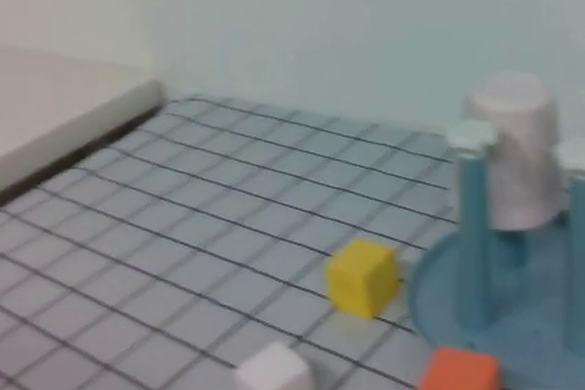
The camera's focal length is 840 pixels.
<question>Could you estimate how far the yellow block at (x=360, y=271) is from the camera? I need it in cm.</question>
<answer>50.1 centimetres</answer>
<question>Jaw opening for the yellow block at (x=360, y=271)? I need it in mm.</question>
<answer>44 millimetres</answer>
